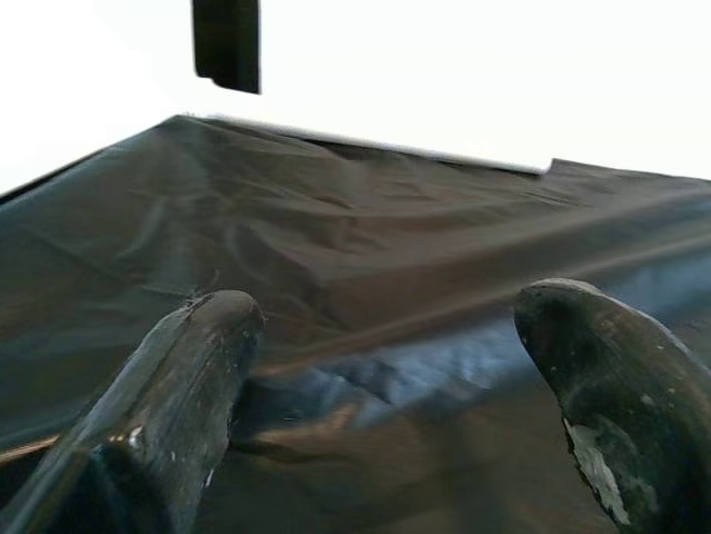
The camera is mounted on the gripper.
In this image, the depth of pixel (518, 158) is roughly 19.3 in.
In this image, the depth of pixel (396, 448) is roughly 5.6 in.
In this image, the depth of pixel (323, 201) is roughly 13.4 in.
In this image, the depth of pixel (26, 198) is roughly 9.6 in.
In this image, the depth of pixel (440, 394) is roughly 6.5 in.
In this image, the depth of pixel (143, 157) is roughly 13.3 in.
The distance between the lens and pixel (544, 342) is 3.5 in.
